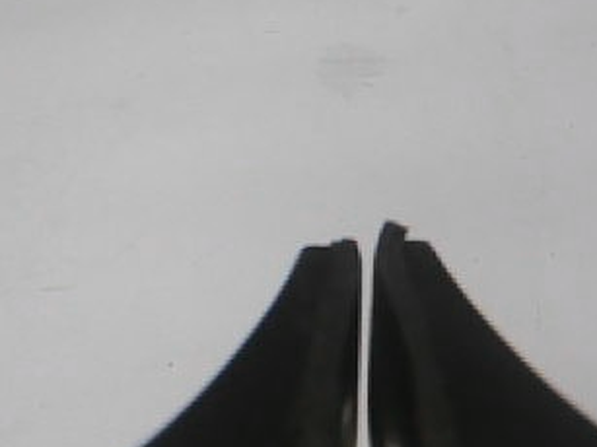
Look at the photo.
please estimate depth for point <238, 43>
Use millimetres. 573
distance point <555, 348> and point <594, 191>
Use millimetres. 92
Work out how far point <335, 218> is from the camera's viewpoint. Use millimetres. 487
